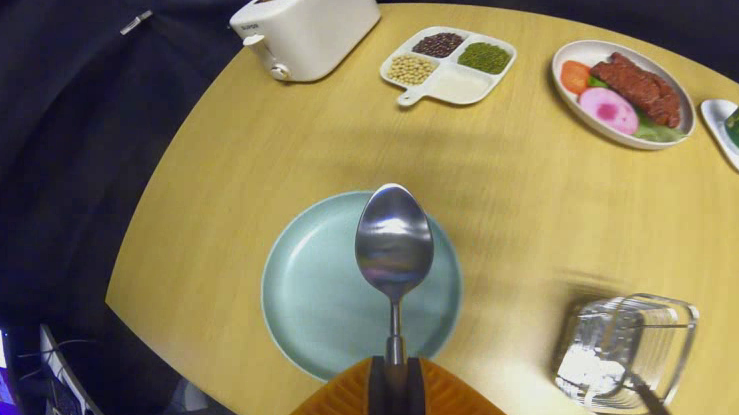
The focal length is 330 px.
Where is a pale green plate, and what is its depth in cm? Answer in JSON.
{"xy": [312, 292], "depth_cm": 32.5}
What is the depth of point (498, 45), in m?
0.377
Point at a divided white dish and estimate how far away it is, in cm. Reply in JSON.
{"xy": [450, 66], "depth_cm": 37.7}
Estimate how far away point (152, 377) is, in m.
0.935
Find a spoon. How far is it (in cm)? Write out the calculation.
Position in the image: (393, 245)
Endpoints: (362, 275), (426, 275)
Apparent size = 426 - 362 = 64 px
Physical size: about 3.1 cm
Depth = focal length * physical size / apparent size = 330 * 3.1 / 64 = 16.0 cm
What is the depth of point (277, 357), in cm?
31.8
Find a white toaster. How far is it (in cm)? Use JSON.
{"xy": [304, 22], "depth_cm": 33.3}
